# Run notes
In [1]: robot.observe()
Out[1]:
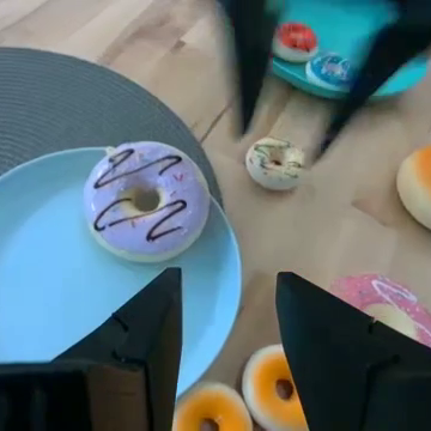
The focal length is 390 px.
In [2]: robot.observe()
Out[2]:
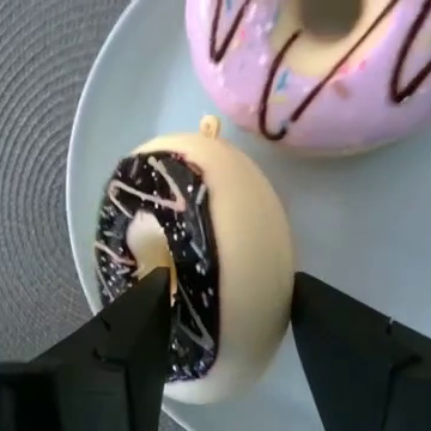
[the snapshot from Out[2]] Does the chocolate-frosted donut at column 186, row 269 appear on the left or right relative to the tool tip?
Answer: left
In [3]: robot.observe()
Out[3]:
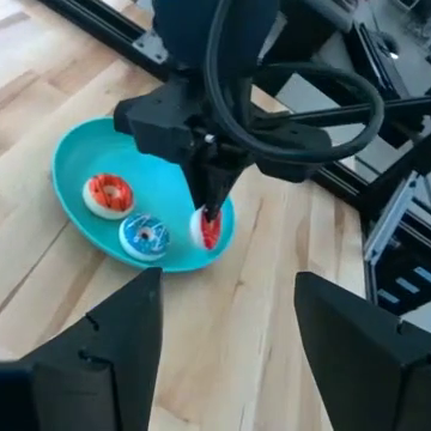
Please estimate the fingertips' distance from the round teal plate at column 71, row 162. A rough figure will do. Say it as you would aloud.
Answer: thirty-three centimetres
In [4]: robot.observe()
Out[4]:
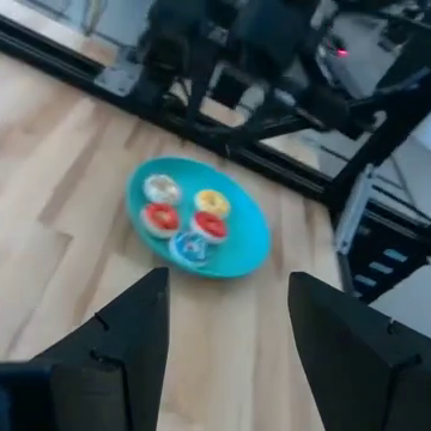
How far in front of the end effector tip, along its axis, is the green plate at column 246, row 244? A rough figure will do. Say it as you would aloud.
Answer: thirty-eight centimetres
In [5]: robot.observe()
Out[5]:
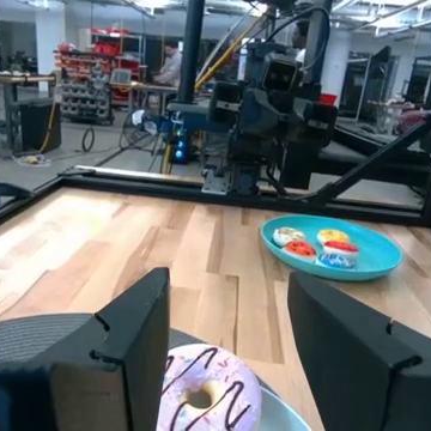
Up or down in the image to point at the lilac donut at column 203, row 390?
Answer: down
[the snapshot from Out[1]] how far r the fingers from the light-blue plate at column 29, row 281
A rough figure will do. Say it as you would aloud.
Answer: twenty centimetres
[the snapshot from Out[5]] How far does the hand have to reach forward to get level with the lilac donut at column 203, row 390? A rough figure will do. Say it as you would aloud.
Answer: eleven centimetres
